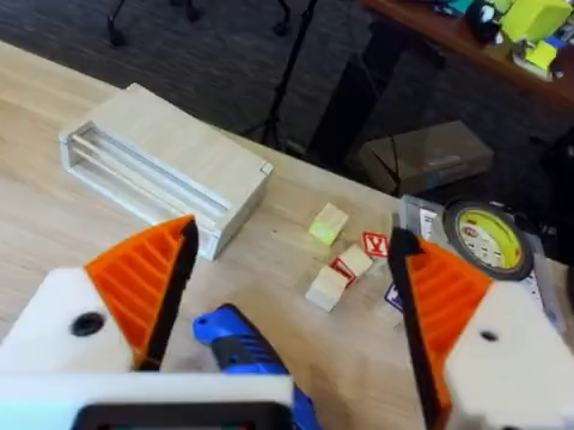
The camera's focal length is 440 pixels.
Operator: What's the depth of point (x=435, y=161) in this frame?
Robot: roughly 1903 millimetres
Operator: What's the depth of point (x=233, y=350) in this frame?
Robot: roughly 363 millimetres
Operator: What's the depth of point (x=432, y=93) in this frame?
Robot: roughly 2479 millimetres
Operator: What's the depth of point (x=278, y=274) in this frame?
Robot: roughly 457 millimetres
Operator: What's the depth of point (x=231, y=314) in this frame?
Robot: roughly 380 millimetres
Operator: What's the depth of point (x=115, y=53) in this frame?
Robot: roughly 1890 millimetres
